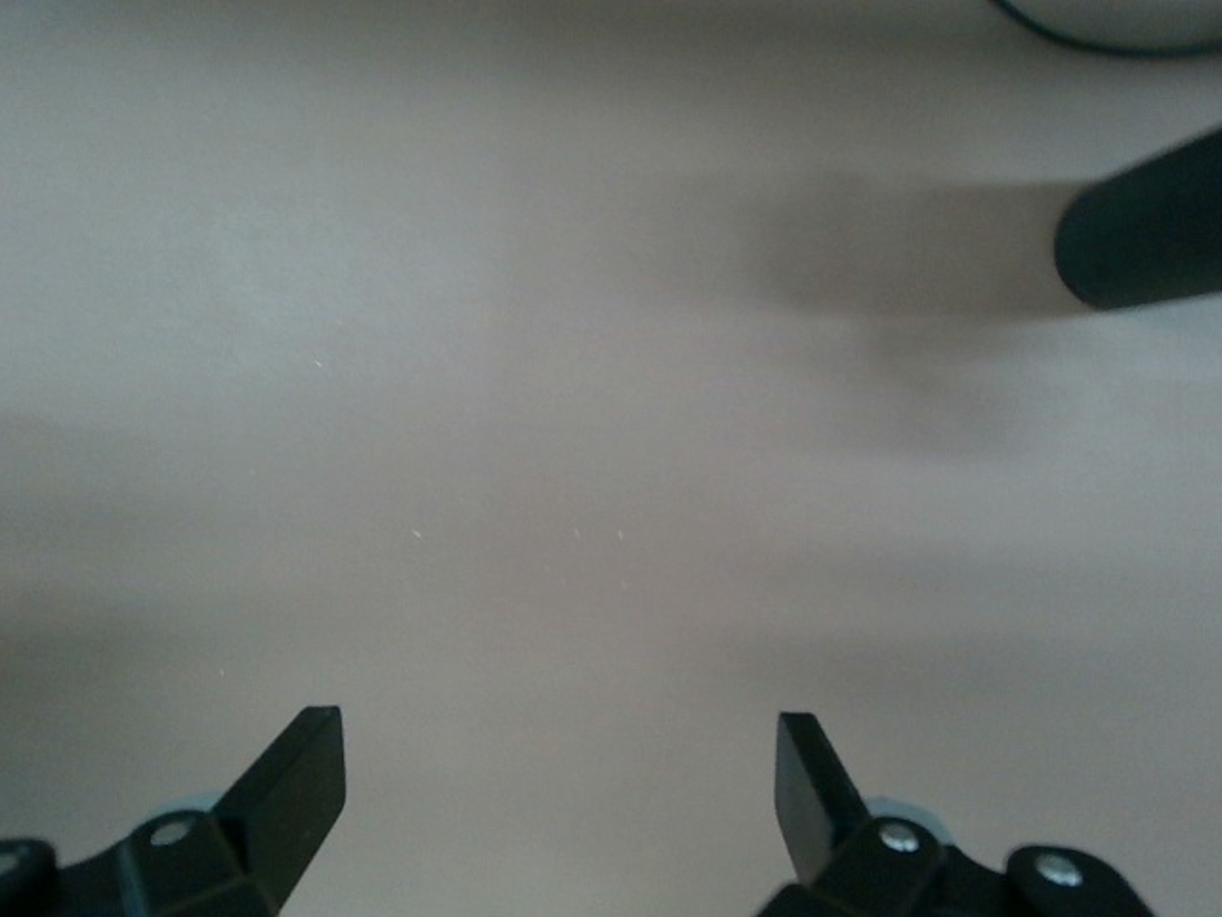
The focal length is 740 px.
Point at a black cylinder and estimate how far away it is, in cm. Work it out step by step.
Position in the image: (1138, 237)
Edge pixels: (1134, 169), (1155, 301)
Span in the image = √((1155 − 1134)² + (301 − 169)²) = 134 px
Real span ≈ 8.4 cm
Distance = focal length × real span ÷ span in the image = 740 × 8.4 ÷ 134 = 46.4 cm
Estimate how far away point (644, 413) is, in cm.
54.1
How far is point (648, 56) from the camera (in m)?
0.516
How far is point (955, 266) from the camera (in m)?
0.529
